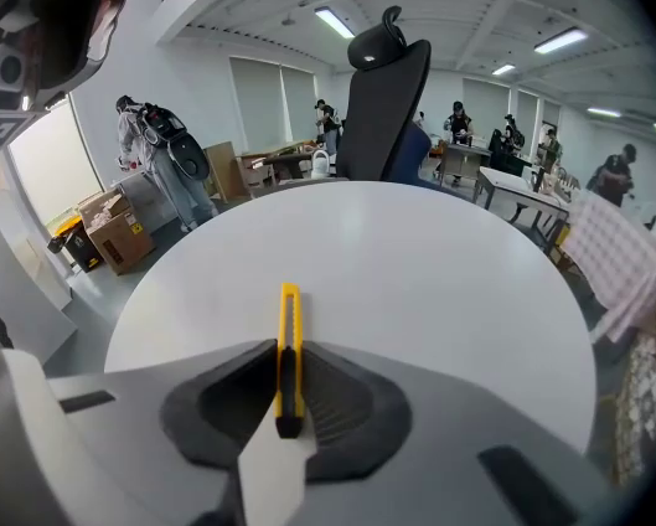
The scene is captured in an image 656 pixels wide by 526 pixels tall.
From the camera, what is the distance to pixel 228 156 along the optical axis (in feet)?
7.748

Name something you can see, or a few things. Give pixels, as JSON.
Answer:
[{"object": "knife", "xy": [290, 339]}]

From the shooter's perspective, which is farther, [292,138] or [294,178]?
[292,138]

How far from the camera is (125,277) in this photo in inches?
43.73

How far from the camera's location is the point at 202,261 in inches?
7.68

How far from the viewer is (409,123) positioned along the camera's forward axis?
40.6 cm

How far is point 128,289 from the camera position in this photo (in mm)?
1026

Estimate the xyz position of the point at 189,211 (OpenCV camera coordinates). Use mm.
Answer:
(-1391, -520, 1531)

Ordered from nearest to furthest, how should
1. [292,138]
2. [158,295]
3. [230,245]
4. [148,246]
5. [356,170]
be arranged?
[158,295] < [230,245] < [356,170] < [148,246] < [292,138]

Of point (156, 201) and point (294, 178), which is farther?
point (156, 201)

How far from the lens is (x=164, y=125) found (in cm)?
90.5

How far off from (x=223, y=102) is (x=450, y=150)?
12.300 feet

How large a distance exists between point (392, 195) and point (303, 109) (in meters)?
5.183

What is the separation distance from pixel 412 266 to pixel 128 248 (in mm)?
2109

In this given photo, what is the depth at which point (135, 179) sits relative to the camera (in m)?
1.260

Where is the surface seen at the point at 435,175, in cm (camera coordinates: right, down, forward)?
(216.1, -165.8, 330.7)

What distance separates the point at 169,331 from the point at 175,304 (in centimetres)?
3.2

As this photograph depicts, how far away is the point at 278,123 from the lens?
3301 mm
